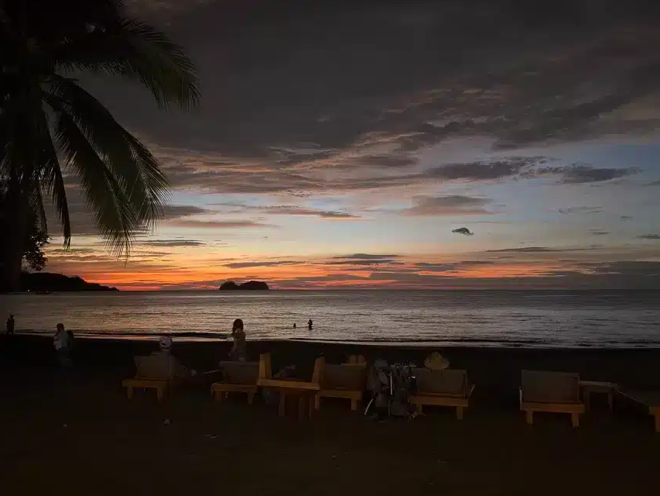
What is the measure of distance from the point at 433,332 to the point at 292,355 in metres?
22.0

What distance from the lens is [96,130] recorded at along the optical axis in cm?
1110

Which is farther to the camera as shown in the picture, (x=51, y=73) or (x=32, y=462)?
(x=51, y=73)

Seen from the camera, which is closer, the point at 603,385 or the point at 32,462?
the point at 32,462

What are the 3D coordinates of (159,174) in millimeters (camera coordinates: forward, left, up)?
(11406, 3189, 1362)

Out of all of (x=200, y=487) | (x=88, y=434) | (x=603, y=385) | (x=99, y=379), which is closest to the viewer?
(x=200, y=487)

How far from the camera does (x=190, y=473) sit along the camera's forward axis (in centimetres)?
637

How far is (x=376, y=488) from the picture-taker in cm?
595

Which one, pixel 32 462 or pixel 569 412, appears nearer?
pixel 32 462

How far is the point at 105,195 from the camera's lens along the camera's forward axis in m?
11.3

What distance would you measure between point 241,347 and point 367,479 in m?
5.87

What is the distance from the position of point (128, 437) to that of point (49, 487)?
207cm

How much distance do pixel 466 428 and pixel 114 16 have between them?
30.9ft

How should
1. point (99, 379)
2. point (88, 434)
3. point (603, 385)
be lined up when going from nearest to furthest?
point (88, 434) < point (603, 385) < point (99, 379)

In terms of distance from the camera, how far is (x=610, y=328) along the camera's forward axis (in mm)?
43733

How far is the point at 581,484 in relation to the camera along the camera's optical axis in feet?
20.0

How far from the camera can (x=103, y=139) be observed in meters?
11.1

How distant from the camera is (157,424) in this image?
8.67m

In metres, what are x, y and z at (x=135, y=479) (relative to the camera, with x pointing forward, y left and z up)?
(6.15, 1.95, -2.32)

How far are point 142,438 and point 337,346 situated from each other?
18275 mm

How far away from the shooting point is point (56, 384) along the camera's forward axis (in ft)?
40.2

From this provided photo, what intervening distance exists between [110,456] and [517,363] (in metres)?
13.1

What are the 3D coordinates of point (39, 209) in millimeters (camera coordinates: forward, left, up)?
(13558, 6440, 849)
